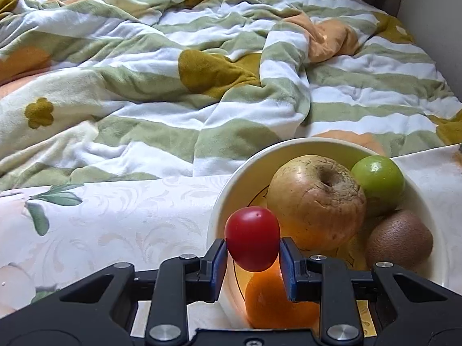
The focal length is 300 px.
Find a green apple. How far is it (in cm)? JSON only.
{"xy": [377, 180], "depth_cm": 22.2}
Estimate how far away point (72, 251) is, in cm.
20.6
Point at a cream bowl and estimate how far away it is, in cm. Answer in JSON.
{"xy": [237, 173], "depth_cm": 22.5}
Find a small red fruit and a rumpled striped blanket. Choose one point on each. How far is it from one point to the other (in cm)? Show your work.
Small red fruit: pixel (252, 238), depth ~ 14.0 cm
Rumpled striped blanket: pixel (173, 77), depth ~ 54.6 cm
Offset in the image plane ~ 27.1 cm
Depth offset = 54.6 - 14.0 = 40.6 cm
Total distance = sqrt(offset in the image plane**2 + depth offset**2) = sqrt(27.1**2 + 40.6**2) = 48.8 cm
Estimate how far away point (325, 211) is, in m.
0.185
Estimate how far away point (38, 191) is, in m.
0.242
